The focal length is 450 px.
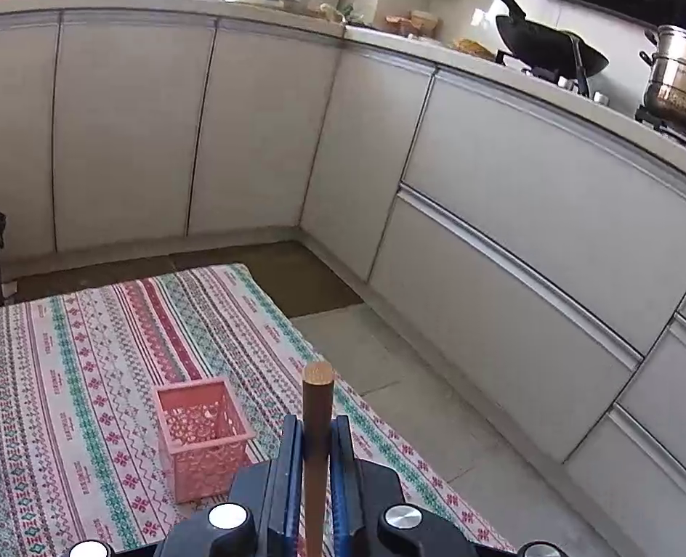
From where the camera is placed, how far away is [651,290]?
66.8 cm

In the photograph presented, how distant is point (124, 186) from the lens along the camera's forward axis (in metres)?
1.082

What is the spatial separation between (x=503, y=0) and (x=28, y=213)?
125.6 centimetres

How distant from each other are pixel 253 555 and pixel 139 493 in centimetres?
38.9

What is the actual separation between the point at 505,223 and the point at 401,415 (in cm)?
49.4

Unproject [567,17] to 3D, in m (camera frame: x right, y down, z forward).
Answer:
(0.743, -0.873, 1.157)

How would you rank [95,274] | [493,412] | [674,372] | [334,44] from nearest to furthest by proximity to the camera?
1. [674,372]
2. [493,412]
3. [95,274]
4. [334,44]

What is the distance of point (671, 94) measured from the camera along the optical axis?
730 mm

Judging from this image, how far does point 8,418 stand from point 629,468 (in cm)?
103.2

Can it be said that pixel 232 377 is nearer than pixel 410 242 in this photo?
Yes

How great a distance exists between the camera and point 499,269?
3.081ft

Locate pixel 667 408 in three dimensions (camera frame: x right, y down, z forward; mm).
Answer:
(607, 222, 644)

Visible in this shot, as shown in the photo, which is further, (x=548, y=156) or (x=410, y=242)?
(x=410, y=242)

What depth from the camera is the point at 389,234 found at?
3.944ft

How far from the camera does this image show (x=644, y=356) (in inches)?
27.03

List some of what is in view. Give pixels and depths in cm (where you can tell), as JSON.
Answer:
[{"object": "striped cloth", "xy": [29, 427], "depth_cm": 38.0}, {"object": "basket", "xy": [203, 438]}, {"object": "dark brown chopstick", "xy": [317, 463]}]

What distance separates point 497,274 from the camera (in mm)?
943

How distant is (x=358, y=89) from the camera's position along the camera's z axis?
1213mm
